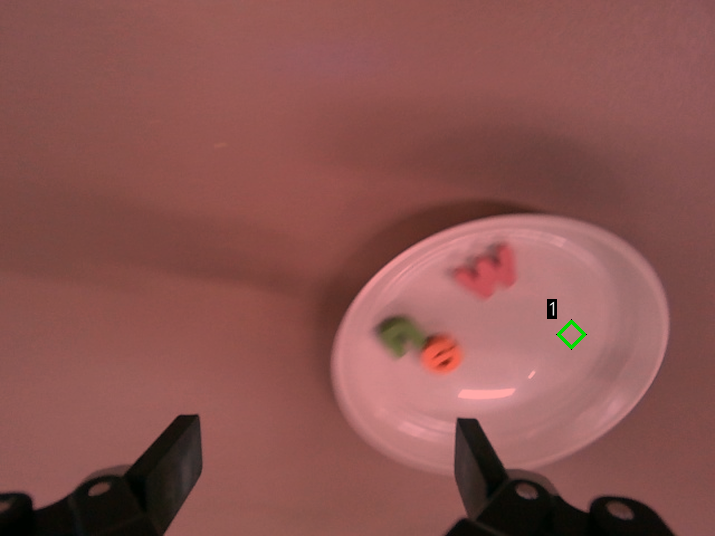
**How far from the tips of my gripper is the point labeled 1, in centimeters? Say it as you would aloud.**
eighteen centimetres

